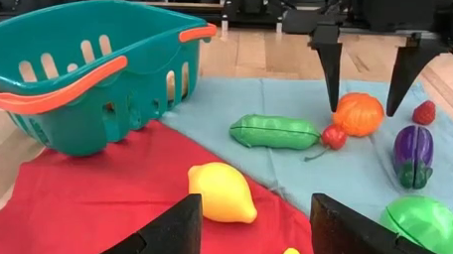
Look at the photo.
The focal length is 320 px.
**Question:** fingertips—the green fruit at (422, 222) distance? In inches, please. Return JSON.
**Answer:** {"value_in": 6.0}

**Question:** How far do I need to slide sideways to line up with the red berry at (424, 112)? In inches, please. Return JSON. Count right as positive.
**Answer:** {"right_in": 8.3}

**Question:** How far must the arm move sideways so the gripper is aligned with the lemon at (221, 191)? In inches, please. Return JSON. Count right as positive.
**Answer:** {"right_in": -0.6}

